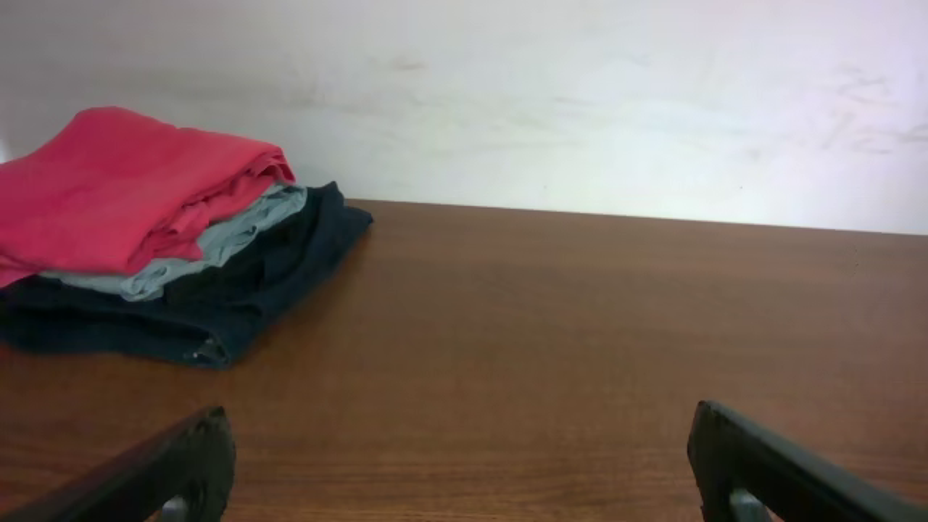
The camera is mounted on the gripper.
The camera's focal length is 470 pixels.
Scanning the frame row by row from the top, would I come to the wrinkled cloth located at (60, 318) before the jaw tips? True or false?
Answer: True.
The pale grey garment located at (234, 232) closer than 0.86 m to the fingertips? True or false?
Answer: True
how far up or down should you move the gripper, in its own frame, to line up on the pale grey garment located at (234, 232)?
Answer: 0.083 m down.
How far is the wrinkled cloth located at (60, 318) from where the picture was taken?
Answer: Approximately 0.343 m.
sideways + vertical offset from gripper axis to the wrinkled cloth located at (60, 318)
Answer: 0.299 m left, 0.116 m down.
